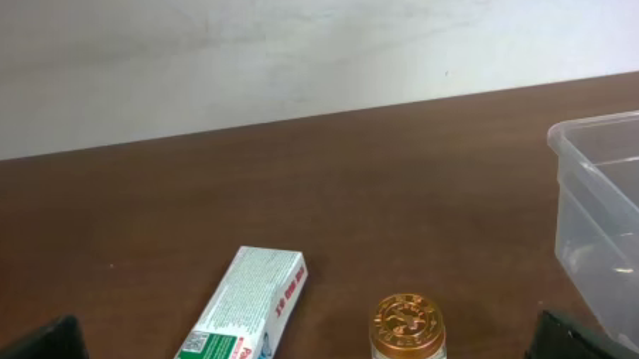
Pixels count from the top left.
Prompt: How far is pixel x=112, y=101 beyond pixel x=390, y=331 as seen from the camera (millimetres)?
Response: 379mm

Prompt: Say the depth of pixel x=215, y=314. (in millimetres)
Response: 290mm

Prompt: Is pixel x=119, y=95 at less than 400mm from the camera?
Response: no

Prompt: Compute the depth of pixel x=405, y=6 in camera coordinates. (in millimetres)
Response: 556mm

